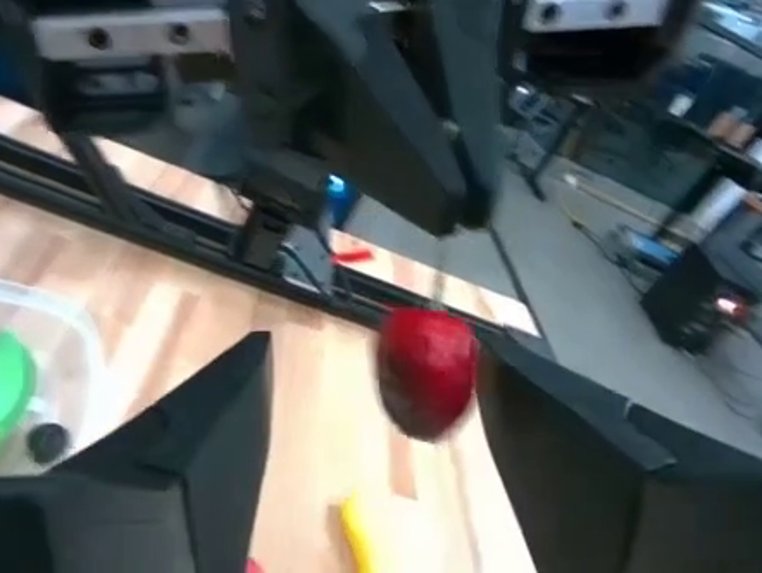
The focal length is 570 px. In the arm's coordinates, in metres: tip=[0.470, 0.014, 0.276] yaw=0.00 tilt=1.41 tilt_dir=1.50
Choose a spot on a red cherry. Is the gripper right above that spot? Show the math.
Red cherry: at (428, 347)
Spot straight below the gripper: (390, 357)
Gap right in the image ≈ 0.003 m
Gap up in the image ≈ -0.006 m
Image right, in the arm's axes = (cos(yaw), sin(yaw)) = (cos(0.00), sin(0.00)) = (1.000, 0.000)
Image up, in the arm's axes = (-sin(yaw), cos(yaw)) = (0.000, 1.000)
Move = gap right * image right + gap up * image up = 0.003 * (1.000, 0.000) + (-0.006) * (0.000, 1.000) = (0.003, -0.006) m
New position = tip + move = (0.470, 0.014) + (0.003, -0.006) = (0.473, 0.008) m
Distance to move = sqrt(0.003^2 + (-0.006)^2) = 0.007 m
Lined up (within 0.02 m)? 0.007 < 0.02, so yes
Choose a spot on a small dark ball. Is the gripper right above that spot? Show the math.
Small dark ball: at (49, 437)
Spot straight below the gripper: (390, 357)
Gap right in the image ≈ -0.092 m
Gap up in the image ≈ 0.155 m (measured parallel to the ground, though from here the point appears below the landing spot)
Image right, in the arm's axes = (cos(yaw), sin(yaw)) = (cos(0.00), sin(0.00)) = (1.000, 0.000)
Image up, in the arm's axes = (-sin(yaw), cos(yaw)) = (0.000, 1.000)
Move = gap right * image right + gap up * image up = -0.092 * (1.000, 0.000) + 0.155 * (0.000, 1.000) = (-0.092, 0.155) m
New position = tip + move = (0.470, 0.014) + (-0.092, 0.155) = (0.378, 0.169) m
Distance to move = sqrt((-0.092)^2 + 0.155^2) = 0.180 m
Lined up (within 0.02 m)? 0.180 >= 0.02, so no
